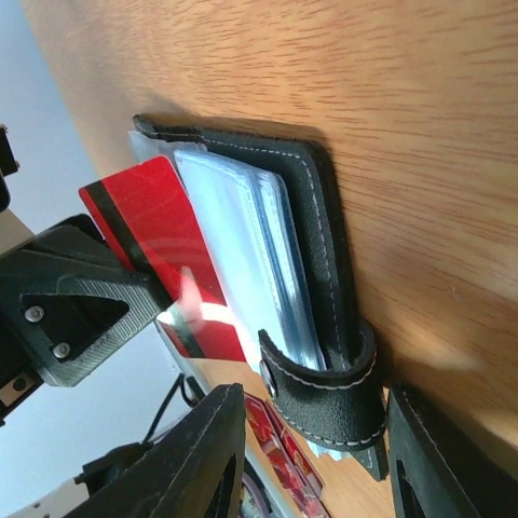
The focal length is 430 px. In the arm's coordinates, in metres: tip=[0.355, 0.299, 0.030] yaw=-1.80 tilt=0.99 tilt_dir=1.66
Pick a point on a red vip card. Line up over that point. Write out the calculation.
Red vip card: pixel (139, 207)
Going straight down, the gripper lands at: (315, 406)
Gap right in the image ~ -0.101 m
Gap up in the image ~ -0.001 m
Image right, in the arm's axes = (cos(yaw), sin(yaw)) = (cos(-1.80), sin(-1.80)) = (-0.227, -0.974)
Image up, in the arm's axes = (-sin(yaw), cos(yaw)) = (0.974, -0.227)
Move = gap right * image right + gap up * image up = -0.101 * (-0.227, -0.974) + (-0.001) * (0.974, -0.227) = (0.022, 0.099) m
Target = tip + move = (0.355, 0.299) + (0.022, 0.099) = (0.377, 0.398) m
Distance to move = sqrt(0.022**2 + 0.099**2) = 0.101 m
Lined up to begin with (within 0.02 m)? 0.101 >= 0.02, so no
